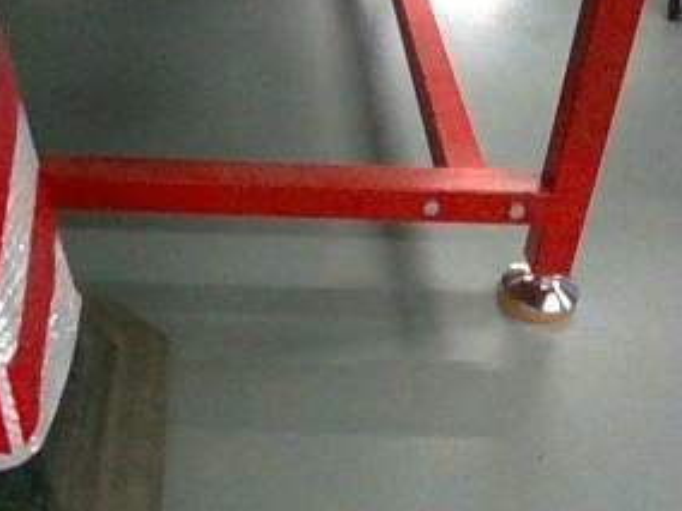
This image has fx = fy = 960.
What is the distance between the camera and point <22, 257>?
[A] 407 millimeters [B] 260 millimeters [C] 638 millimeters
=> [C]
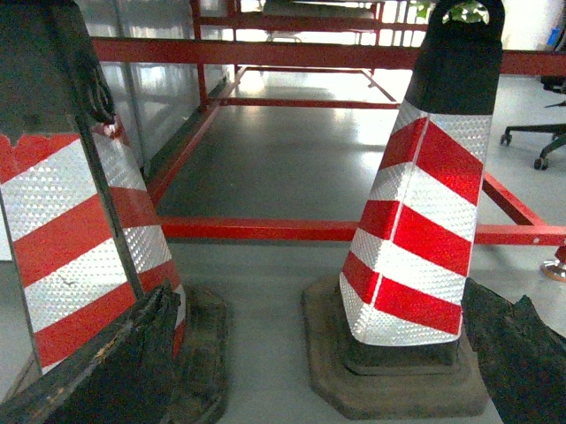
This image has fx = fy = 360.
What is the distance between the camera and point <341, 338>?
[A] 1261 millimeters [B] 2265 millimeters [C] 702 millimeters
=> [C]
